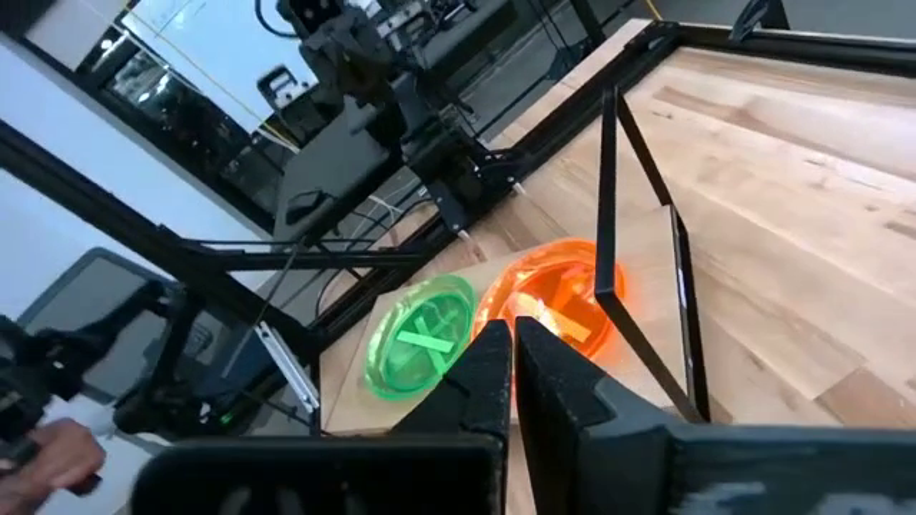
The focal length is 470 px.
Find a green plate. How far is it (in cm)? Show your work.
Pixel: (418, 342)
Edge pixels: (375, 391), (467, 282)
Size in the image = sqrt((467 - 375)^2 + (391 - 282)^2) = 143 px
True size ≈ 15.4 cm
Depth = focal length * true size / size in the image = 470 * 15.4 / 143 = 50.6 cm
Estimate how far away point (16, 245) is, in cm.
229.4
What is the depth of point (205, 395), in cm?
77.3
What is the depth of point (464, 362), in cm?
8.0
